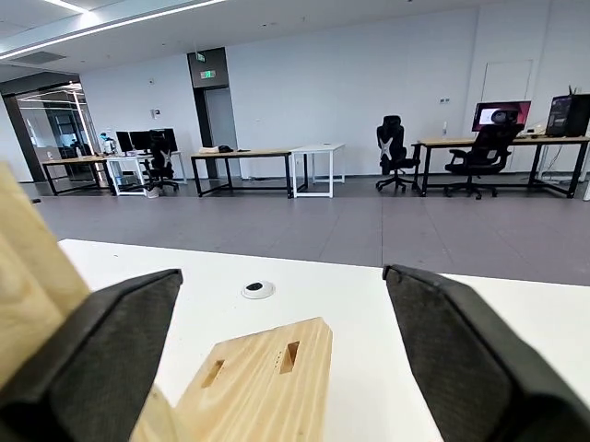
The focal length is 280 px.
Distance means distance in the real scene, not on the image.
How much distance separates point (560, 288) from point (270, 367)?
393 mm

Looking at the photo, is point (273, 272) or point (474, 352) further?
point (273, 272)

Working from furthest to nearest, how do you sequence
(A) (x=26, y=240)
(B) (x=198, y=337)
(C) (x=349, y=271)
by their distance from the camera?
(C) (x=349, y=271) → (B) (x=198, y=337) → (A) (x=26, y=240)

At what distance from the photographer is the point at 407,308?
8.6 centimetres

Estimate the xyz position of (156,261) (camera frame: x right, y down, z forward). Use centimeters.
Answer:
(-26.5, 2.9, 55.6)

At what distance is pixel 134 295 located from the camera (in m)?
0.07

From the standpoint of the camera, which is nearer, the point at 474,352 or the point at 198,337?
the point at 474,352

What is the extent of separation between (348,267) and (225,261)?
22.5 centimetres

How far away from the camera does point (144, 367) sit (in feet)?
0.24

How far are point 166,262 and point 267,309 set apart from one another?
0.886ft

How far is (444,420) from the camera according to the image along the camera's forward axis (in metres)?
0.07

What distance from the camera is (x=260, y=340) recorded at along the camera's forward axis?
25.8 centimetres

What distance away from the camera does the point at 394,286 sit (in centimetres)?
9.5

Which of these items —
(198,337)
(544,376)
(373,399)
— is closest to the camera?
(544,376)

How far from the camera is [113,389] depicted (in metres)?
0.06

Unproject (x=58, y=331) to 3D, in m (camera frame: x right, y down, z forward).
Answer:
(-0.048, 0.018, 0.058)

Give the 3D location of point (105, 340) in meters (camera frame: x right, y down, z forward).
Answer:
(-0.040, 0.020, 0.060)

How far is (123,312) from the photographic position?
0.07m

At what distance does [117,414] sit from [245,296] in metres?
0.35

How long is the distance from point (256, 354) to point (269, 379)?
29mm

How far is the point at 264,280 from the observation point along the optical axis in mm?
447

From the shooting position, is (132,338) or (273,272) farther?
(273,272)
